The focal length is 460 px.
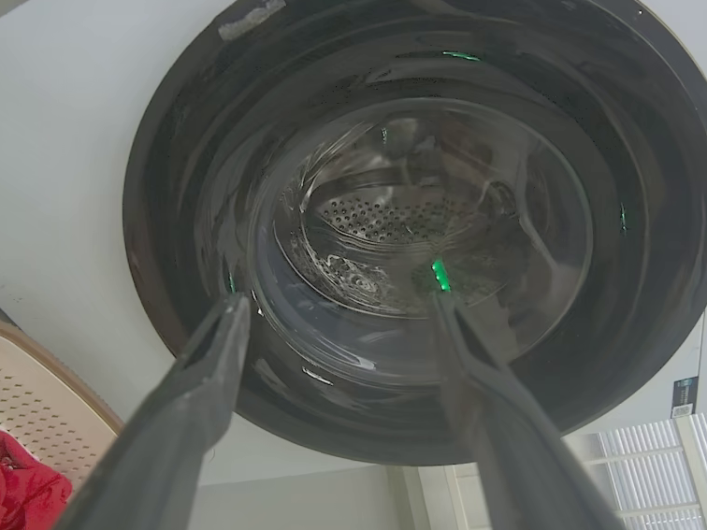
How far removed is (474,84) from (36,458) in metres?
0.594

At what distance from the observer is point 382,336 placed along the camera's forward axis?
1.746ft

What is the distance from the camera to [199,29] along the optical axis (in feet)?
1.084

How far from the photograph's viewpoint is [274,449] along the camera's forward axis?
2.035ft

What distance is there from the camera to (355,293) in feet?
1.713

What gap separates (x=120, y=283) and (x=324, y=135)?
10.72 inches

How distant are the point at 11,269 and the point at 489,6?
0.519m

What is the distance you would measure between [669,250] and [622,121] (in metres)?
0.118

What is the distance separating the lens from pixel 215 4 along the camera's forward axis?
1.051ft

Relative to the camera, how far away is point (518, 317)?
469 millimetres

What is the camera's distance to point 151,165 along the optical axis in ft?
1.186

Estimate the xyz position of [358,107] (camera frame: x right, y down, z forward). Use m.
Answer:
(0.003, -0.120, 0.353)

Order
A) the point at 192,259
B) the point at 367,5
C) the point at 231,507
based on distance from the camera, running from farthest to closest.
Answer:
the point at 231,507 > the point at 192,259 > the point at 367,5

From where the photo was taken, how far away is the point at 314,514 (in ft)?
3.585

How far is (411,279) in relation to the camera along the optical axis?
50.7 centimetres

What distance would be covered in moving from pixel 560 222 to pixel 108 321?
47.9cm

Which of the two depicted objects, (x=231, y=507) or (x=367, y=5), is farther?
(x=231, y=507)

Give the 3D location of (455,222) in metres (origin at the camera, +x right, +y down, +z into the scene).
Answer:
(0.101, -0.043, 0.458)

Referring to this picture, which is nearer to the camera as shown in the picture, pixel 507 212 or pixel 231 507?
pixel 507 212

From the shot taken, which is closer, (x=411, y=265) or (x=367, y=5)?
(x=367, y=5)

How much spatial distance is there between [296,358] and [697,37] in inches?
17.05

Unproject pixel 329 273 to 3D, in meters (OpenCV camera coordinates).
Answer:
(-0.027, 0.009, 0.502)

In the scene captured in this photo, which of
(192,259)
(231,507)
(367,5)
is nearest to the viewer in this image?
(367,5)
